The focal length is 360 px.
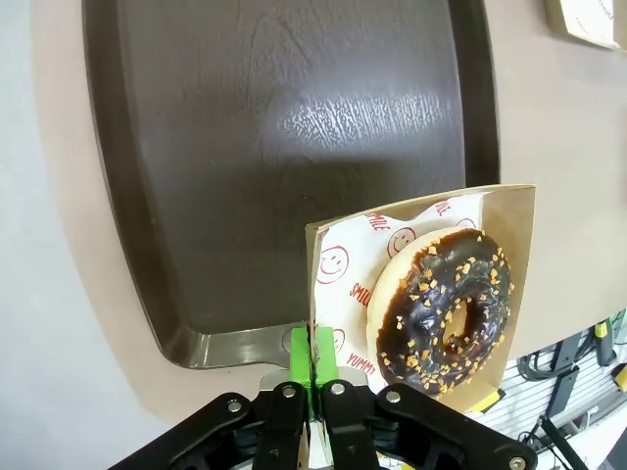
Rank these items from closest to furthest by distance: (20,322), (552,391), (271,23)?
(271,23)
(20,322)
(552,391)

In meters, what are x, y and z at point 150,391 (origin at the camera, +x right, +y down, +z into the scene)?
(-0.164, 0.154, 0.311)

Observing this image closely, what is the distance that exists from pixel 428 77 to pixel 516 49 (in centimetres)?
9.9

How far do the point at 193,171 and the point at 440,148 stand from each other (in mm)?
189

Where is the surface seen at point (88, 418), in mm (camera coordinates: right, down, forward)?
(-263, 211, 320)

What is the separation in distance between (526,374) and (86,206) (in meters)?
0.732

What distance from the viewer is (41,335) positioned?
0.913 feet

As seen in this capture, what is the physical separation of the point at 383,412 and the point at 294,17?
0.801ft

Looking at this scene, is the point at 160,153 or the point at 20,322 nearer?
the point at 160,153

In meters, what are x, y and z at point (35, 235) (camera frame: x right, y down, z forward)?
(-0.245, -0.004, 0.247)

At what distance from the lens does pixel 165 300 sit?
0.891 feet

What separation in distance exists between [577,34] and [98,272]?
491 mm

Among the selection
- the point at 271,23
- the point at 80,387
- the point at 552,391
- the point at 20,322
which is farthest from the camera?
the point at 552,391

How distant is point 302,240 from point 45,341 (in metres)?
0.287

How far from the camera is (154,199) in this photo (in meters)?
0.250

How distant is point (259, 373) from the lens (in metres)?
0.312

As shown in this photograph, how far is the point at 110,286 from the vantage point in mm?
270

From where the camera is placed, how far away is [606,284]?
34.1 cm

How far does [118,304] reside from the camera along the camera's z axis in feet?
0.905

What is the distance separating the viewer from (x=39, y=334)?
0.912 ft

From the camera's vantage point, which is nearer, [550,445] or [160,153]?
[160,153]

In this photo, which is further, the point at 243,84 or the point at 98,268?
the point at 98,268

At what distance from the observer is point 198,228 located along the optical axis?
0.856 ft
